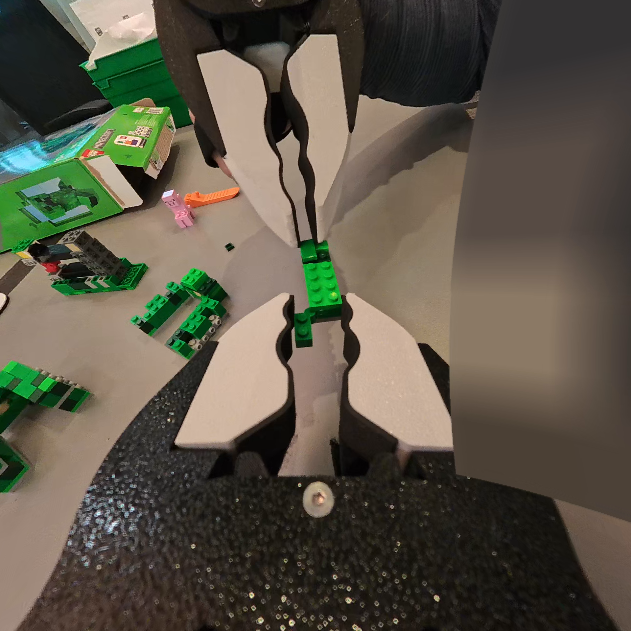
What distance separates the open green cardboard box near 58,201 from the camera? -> That's 13.9 in.
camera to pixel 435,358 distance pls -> That's 3.5 in.
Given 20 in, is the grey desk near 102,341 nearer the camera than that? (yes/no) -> yes
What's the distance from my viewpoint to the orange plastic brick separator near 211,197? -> I'd say 13.3 in.
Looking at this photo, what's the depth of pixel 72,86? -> About 39.2 in.
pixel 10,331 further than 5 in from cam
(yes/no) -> yes
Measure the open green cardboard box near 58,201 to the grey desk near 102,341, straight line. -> Best guess: 10.3 in.
